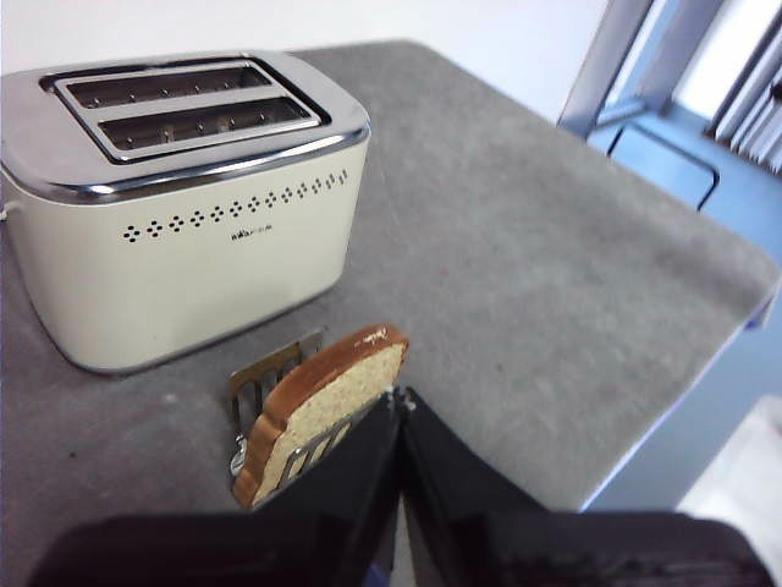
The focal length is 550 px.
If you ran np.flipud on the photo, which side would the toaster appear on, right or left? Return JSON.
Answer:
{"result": "left"}
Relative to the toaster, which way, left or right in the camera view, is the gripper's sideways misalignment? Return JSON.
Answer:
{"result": "right"}
